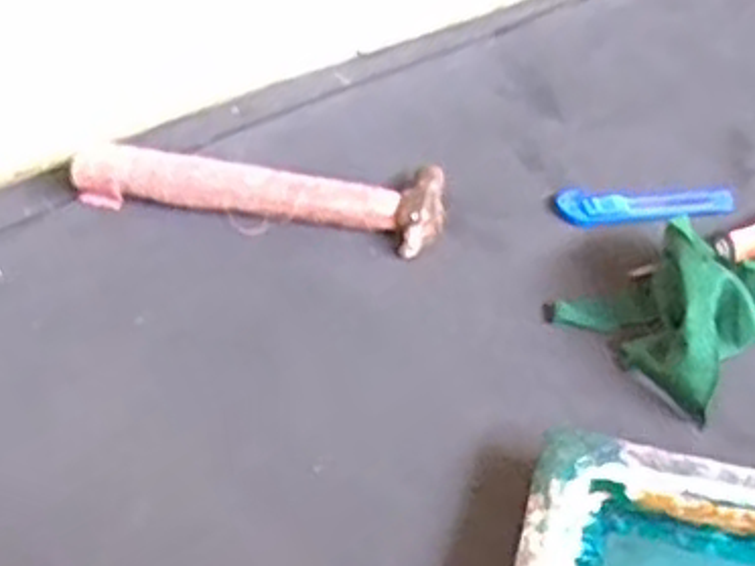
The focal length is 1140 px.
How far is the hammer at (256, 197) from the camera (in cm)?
83.3
